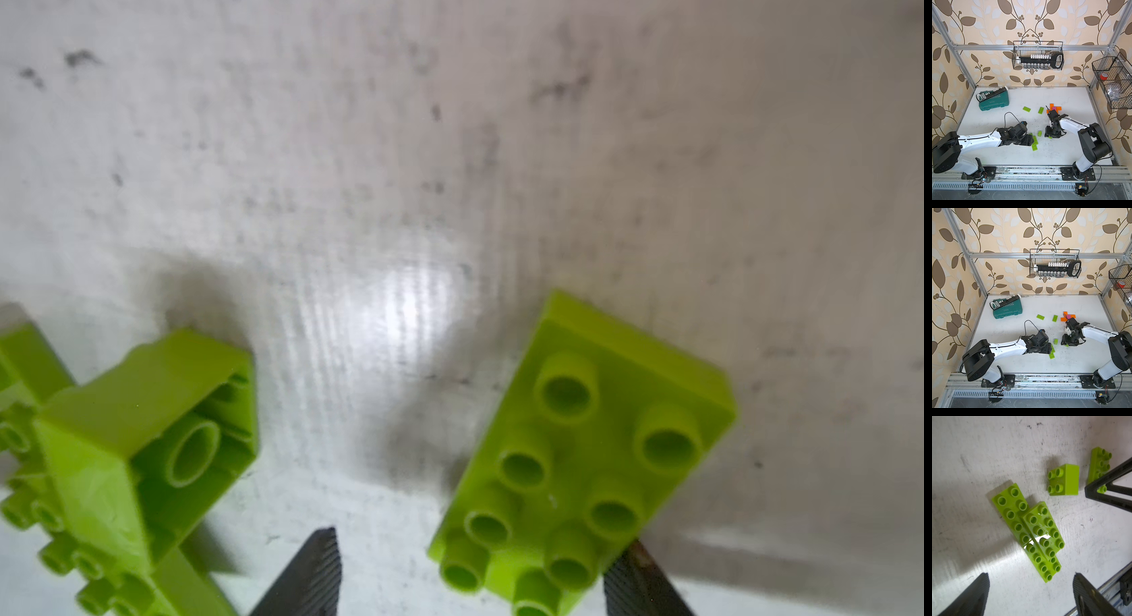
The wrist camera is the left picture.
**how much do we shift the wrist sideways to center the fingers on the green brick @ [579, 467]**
right by 1.8 cm

